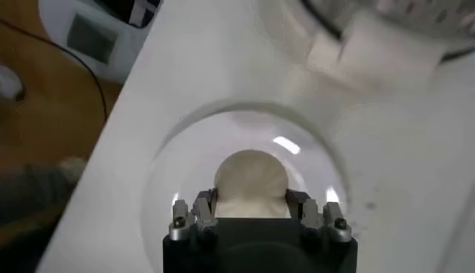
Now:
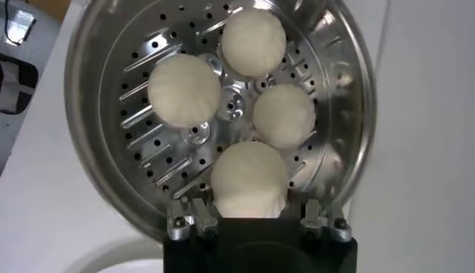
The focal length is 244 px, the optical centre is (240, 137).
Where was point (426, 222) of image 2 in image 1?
out of view
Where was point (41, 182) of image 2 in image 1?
[184, 30]
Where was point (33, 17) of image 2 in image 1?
out of view
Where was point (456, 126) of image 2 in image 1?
out of view
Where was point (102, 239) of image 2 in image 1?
[227, 97]
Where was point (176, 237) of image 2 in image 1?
on the gripper
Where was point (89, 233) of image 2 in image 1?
[216, 87]
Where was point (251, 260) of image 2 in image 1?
on the gripper
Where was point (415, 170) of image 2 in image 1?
out of view
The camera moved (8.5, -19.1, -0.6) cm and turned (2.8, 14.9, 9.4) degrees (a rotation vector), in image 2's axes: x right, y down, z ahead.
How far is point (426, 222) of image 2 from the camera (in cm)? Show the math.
Same point in image 1: out of view, so can't triangulate
Estimated depth ≈ 56.2 cm
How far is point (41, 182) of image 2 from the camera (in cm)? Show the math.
Same point in image 1: (184, 30)
Lens distortion: small
Without the rotation = (184, 30) rotated by (-2.8, -14.9, -9.4) degrees = (95, 50)
Disparity in y = 50 - 182 = -132 px
Pixels from centre = 50 - 137 = -87 px
Depth = (focal length * move down - pixels from centre * move ahead) / disparity = (244 * (-19.1) - (-87) * (-0.6)) / (-132) = (-4660.4 - 52.2) / (-132) = -4712.6 / (-132) = 35.7 cm
